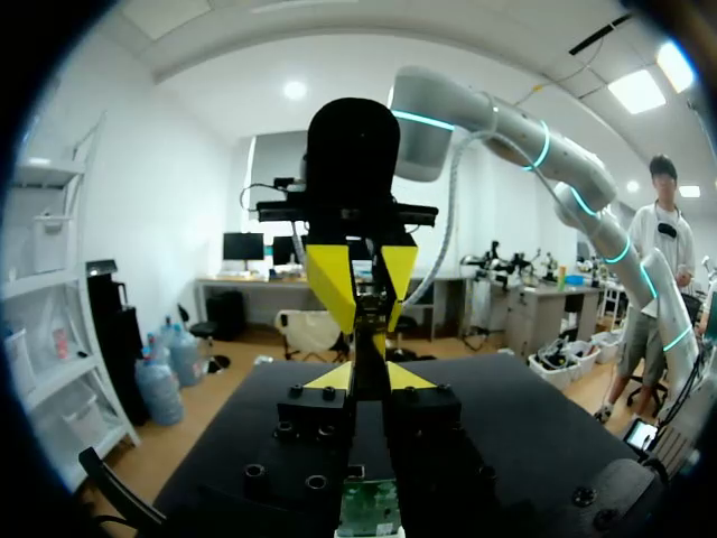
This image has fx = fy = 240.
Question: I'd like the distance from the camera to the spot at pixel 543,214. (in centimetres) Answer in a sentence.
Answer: Measured from the camera, the spot at pixel 543,214 is 256.3 centimetres away.

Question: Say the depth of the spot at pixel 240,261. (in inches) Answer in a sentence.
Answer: From the viewpoint of this photo, the spot at pixel 240,261 is 105.8 inches away.

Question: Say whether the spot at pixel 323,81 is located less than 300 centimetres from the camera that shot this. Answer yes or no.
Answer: yes

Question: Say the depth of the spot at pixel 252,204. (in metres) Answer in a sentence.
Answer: In camera coordinates, the spot at pixel 252,204 has a depth of 2.694 metres.

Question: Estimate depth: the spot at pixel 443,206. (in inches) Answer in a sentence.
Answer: Relative to the camera, the spot at pixel 443,206 sits at a depth of 106.4 inches.

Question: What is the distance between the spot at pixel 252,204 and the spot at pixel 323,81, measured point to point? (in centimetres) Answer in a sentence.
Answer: The Euclidean distance from the spot at pixel 252,204 to the spot at pixel 323,81 measures 175.9 centimetres.

